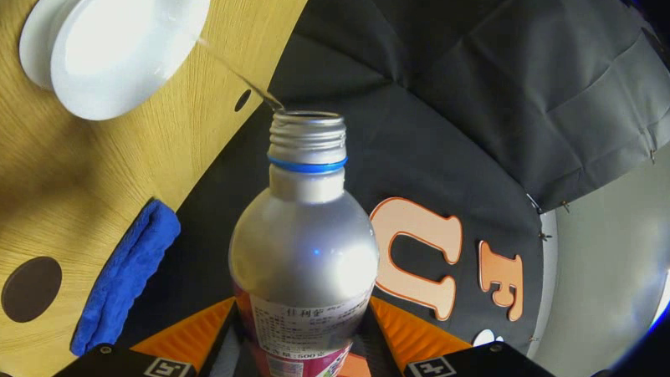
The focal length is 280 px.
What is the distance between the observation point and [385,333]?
0.100 meters

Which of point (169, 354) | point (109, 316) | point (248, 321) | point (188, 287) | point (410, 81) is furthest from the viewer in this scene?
point (410, 81)

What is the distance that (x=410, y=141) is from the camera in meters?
0.724

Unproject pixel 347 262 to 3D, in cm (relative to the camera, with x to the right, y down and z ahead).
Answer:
(0.5, 2.8, 8.6)

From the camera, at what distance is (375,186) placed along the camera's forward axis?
62.2 centimetres

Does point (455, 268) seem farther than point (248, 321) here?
Yes

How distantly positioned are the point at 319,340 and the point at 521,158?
1.097m

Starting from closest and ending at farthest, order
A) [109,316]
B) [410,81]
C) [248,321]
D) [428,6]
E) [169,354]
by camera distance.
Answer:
[169,354] → [248,321] → [109,316] → [428,6] → [410,81]

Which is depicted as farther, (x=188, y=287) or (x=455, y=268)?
(x=455, y=268)

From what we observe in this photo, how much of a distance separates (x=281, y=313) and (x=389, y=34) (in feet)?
2.526

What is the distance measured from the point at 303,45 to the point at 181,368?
832 millimetres

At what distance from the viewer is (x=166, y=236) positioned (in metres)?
0.363

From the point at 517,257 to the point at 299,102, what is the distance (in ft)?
3.101

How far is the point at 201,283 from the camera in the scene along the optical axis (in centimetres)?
39.9

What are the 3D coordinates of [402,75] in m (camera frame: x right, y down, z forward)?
(0.216, -0.383, 0.735)

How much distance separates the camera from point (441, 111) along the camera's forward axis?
0.810 metres

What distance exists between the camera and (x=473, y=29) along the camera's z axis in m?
0.555

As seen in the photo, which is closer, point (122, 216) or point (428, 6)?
point (122, 216)

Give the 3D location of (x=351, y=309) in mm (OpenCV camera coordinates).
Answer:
(8, 53, 94)

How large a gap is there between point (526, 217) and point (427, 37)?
0.897 m

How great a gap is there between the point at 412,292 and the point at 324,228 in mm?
501

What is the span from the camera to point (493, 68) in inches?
24.16

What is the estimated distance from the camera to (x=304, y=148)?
0.080 metres
